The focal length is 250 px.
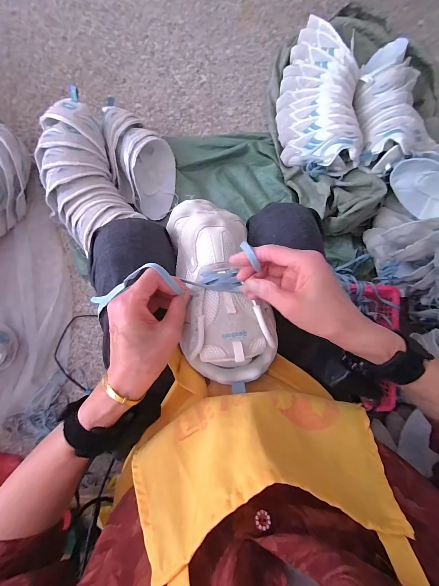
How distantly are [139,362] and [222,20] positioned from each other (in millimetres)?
1133

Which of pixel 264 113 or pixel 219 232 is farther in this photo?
pixel 264 113

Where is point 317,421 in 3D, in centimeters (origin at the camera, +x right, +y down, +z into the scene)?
(9.8, 12.9, 25.5)

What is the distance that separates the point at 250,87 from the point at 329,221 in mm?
523

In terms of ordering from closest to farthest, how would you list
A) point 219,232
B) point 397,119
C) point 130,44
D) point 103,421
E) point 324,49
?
point 103,421 < point 219,232 < point 397,119 < point 324,49 < point 130,44

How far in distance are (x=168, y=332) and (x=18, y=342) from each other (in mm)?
722

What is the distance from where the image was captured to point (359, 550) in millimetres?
183

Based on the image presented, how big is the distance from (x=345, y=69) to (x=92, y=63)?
2.512 ft

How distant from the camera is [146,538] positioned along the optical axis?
200mm

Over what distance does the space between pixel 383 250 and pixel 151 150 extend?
0.755 m

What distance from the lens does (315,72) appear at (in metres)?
0.729

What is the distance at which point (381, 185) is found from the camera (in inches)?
26.49

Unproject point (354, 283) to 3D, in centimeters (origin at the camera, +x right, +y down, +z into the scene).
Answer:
(39.0, -2.8, 73.6)

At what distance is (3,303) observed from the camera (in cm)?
74.2

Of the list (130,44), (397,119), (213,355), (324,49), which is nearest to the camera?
(213,355)

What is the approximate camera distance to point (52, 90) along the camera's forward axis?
0.793m

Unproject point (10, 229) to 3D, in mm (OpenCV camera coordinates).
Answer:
(-616, -188, 753)

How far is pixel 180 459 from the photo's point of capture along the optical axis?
24.3cm

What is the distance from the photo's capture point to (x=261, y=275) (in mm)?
308

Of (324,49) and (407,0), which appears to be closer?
(324,49)

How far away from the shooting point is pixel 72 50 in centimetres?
80.1

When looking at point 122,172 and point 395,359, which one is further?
point 122,172

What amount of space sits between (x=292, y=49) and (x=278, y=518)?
1.088 m
